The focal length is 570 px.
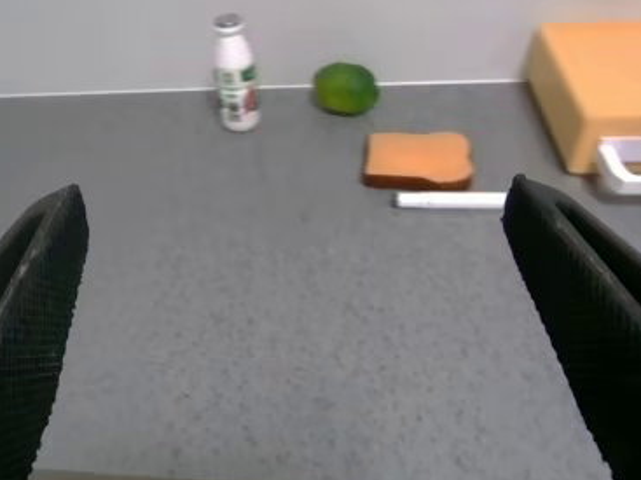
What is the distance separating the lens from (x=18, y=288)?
8.2 cm

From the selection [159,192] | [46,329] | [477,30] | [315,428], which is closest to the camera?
[46,329]

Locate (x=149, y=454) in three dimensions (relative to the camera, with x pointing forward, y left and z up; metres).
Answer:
(0.429, 0.133, -0.167)

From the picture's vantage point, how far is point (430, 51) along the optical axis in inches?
30.20

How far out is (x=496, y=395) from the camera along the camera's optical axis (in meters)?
0.47

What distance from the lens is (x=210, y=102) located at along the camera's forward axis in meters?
0.79

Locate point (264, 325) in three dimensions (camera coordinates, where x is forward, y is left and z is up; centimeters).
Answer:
(51.5, 5.2, -7.8)

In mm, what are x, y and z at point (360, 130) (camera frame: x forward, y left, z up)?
(725, -49, 140)

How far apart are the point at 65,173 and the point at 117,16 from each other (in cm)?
23.3

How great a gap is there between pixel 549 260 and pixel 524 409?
15.37 inches

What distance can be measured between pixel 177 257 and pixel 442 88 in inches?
17.45

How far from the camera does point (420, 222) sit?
0.61 metres

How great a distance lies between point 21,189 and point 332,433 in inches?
18.98

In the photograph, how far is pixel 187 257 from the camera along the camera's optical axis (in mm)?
575

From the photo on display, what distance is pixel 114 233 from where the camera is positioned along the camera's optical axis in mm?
601

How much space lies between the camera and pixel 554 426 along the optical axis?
1.476 feet

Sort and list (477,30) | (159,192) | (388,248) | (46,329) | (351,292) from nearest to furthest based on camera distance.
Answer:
(46,329) → (351,292) → (388,248) → (159,192) → (477,30)

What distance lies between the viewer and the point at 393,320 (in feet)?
1.70

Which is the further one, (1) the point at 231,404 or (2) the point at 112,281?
(2) the point at 112,281

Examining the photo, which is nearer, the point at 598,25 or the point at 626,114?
the point at 626,114

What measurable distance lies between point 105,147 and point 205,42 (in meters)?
0.20

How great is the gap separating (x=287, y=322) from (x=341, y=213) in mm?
153
